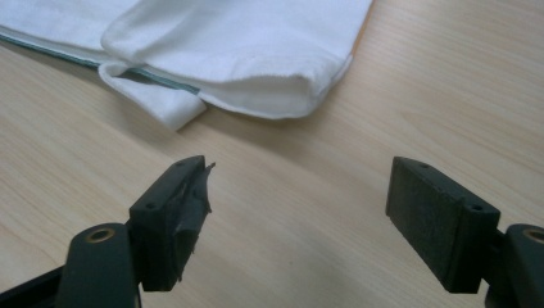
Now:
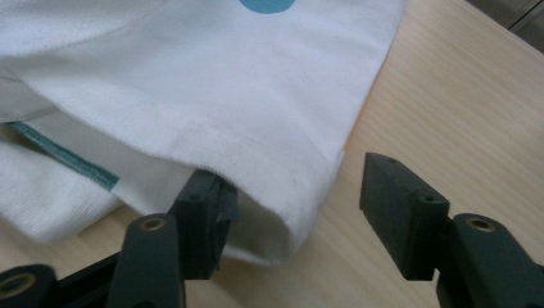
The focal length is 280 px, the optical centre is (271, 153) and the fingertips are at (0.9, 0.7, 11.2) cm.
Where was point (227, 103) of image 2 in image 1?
[258, 44]
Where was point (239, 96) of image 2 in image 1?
[265, 39]
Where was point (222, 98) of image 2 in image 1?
[254, 42]
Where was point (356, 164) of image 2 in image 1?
[363, 74]
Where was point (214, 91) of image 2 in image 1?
[248, 39]
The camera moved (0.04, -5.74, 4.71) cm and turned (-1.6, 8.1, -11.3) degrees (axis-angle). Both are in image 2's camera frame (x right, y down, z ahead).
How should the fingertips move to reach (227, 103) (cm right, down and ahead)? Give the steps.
Same point in image 1: (258, 44)
Lens distortion: small
Without the rotation = (258, 44) rotated by (1.6, -8.1, 11.3) degrees = (241, 29)
Disparity in y = 29 - 103 = -74 px
Pixels from centre = 29 - 153 = -124 px
Depth = (focal length * move down - pixels from centre * move ahead) / disparity = (280 * (-5.74) - (-124) * 4.71) / (-74) = (-1607.2 - (-584.04)) / (-74) = -1023.16 / (-74) = 13.8 cm
Right of the camera = (x - centre x) * depth / focal length = (227 - 271) * 13.8 / 280 = -2.2 cm
Down from the camera = (y - centre y) * depth / focal length = (103 - 153) * 13.8 / 280 = -2.5 cm
From the fingertips = (right, down, depth) - fingertips = (-2.2, -2.5, 13.8) - (0.9, 0.7, 11.2) = (-3.1, -3.2, 2.6) cm
Between the fingers? no
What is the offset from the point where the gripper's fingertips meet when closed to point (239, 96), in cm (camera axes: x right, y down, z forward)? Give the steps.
Same point in image 1: (265, 39)
Lens distortion: small
Without the rotation = (265, 39) rotated by (1.6, -8.1, 11.3) degrees = (249, 26)
Disparity in y = 26 - 96 = -70 px
Pixels from centre = 26 - 153 = -127 px
Depth = (focal length * move down - pixels from centre * move ahead) / disparity = (280 * (-5.74) - (-127) * 4.71) / (-70) = (-1607.2 - (-598.17)) / (-70) = -1009.03 / (-70) = 14.4 cm
Right of the camera = (x - centre x) * depth / focal length = (239 - 271) * 14.4 / 280 = -1.6 cm
Down from the camera = (y - centre y) * depth / focal length = (96 - 153) * 14.4 / 280 = -2.9 cm
From the fingertips = (right, down, depth) - fingertips = (-1.6, -2.9, 14.4) - (0.9, 0.7, 11.2) = (-2.5, -3.6, 3.2) cm
Between the fingers? no
